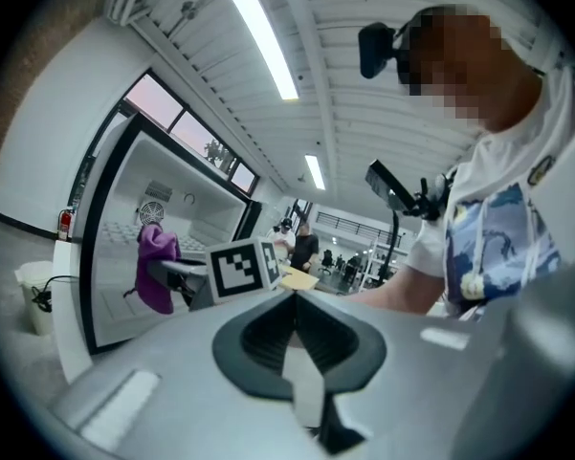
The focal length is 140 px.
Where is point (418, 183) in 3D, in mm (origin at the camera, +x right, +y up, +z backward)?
(2241, 769, -1881)

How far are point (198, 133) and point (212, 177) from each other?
270.4 cm

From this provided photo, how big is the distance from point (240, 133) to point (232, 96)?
788 millimetres

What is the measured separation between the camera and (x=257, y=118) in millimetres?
1947

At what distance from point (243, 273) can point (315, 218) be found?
181.80 inches

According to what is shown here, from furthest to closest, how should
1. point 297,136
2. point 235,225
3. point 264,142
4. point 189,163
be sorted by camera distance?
point 264,142 → point 297,136 → point 235,225 → point 189,163

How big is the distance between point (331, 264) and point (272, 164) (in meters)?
3.43

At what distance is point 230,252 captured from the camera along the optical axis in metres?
0.16

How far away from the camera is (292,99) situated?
4.669ft

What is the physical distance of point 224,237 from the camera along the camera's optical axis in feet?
1.50

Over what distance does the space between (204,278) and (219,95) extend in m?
2.74

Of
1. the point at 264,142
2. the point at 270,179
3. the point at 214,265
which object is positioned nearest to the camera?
the point at 214,265

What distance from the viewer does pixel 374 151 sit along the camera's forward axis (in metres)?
1.74

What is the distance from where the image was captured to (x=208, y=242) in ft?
1.55

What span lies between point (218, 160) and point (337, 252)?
417.0cm

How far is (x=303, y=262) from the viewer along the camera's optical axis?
2340 millimetres

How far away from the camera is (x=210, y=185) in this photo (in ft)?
1.03

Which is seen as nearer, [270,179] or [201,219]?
[201,219]

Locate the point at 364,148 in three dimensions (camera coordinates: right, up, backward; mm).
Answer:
(1139, 1183, -1780)

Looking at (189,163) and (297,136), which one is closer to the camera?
(189,163)

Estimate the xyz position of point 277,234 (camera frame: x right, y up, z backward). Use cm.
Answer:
(-15.5, -7.8, -234.2)

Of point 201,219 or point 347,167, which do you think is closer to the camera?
point 201,219

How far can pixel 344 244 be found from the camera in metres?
4.46
